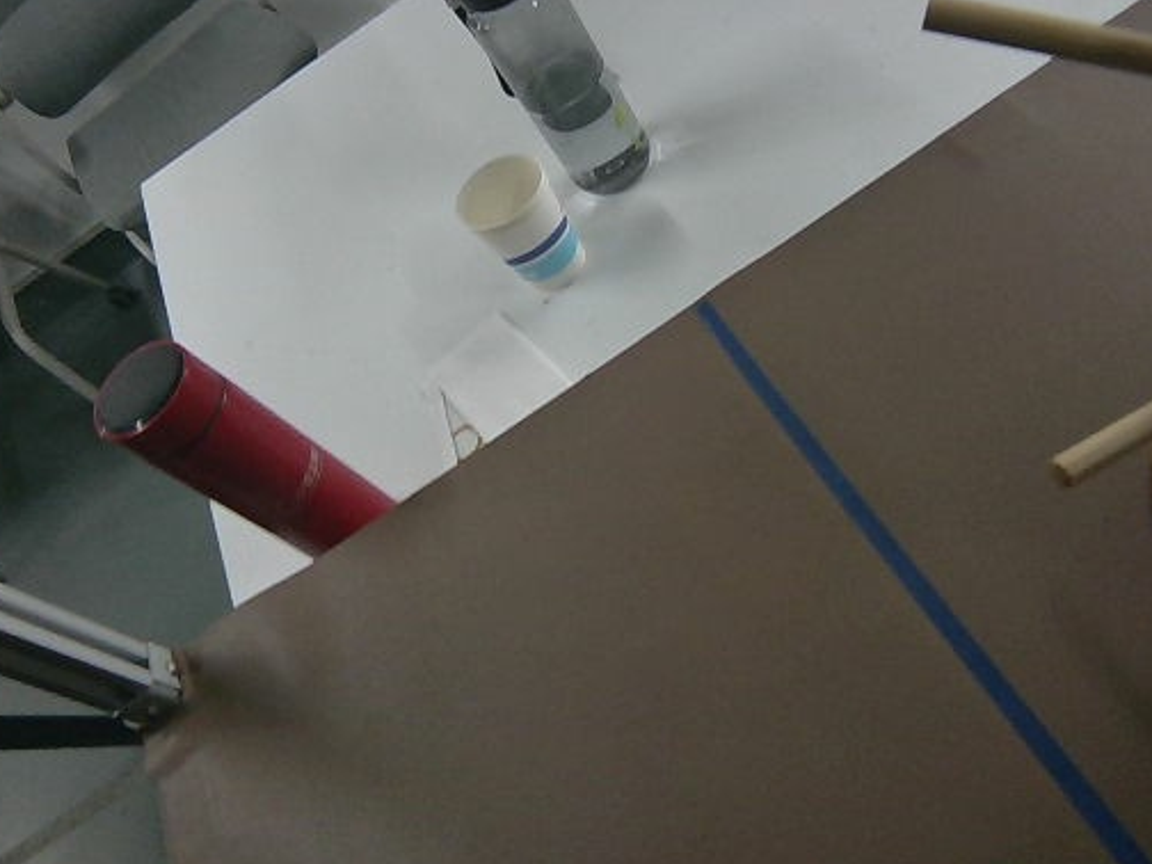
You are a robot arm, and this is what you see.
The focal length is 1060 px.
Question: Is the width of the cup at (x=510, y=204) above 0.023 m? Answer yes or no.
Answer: Yes.

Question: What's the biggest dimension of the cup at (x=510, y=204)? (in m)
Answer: ~0.104 m.

